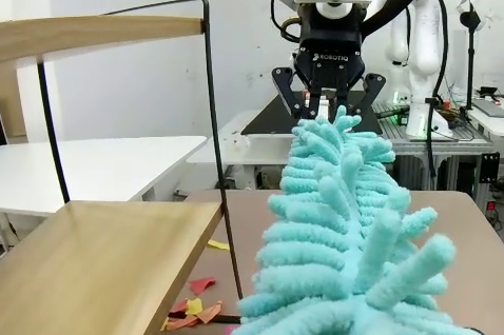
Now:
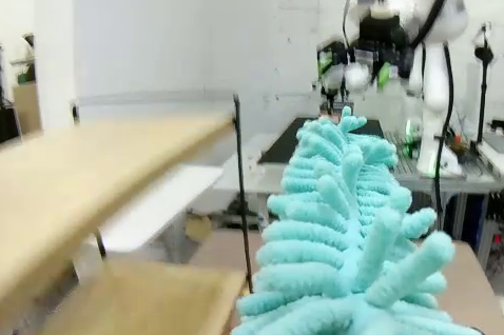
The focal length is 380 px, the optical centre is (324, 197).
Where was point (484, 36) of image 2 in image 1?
[469, 1]
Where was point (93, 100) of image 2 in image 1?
[73, 81]
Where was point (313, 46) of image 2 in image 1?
hidden
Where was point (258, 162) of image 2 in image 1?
[243, 134]
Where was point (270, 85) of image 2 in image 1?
[253, 63]
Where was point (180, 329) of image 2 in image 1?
[142, 258]
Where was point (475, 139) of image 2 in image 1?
[464, 105]
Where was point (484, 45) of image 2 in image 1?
[470, 9]
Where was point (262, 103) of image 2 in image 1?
[245, 82]
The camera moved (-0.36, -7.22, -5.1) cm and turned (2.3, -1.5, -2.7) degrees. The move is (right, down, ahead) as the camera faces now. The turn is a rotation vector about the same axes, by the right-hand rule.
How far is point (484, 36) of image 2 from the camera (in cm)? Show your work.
In image 1: (469, 1)
Lens distortion: too large to triangulate
Estimated depth ~ 182.4 cm
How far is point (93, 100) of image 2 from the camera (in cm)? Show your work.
In image 1: (73, 81)
Lens distortion: too large to triangulate
Estimated depth ~ 156.4 cm
